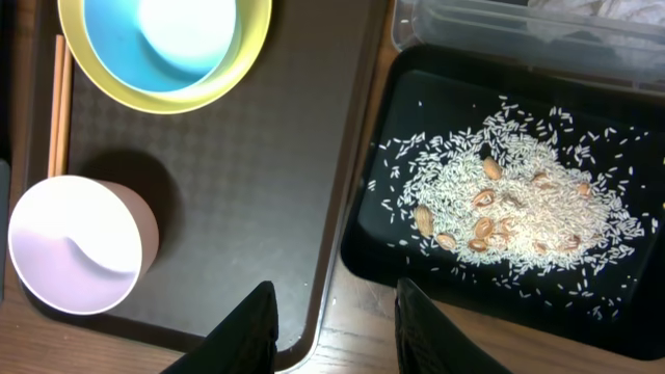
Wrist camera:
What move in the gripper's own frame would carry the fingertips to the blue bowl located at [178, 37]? 13.5 centimetres left, 6.7 centimetres up and 25.1 centimetres forward
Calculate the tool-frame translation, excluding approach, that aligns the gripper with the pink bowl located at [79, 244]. 24.7 centimetres left and 11.8 centimetres down
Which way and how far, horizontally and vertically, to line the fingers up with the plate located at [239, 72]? 7.9 centimetres left and 3.9 centimetres up
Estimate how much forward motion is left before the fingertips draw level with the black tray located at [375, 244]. 18.5 centimetres
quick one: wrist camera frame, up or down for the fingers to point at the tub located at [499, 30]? Up
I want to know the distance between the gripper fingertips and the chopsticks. 35.1 centimetres
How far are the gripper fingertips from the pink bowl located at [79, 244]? 33.9 centimetres
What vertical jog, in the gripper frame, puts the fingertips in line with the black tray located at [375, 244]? 10.5 centimetres down
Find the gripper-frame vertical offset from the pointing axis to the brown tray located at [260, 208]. 7.8 centimetres down
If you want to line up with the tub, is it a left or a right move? Right
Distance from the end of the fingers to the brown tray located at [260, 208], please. 22.6 centimetres
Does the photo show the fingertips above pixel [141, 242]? No
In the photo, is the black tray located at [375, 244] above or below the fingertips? Above
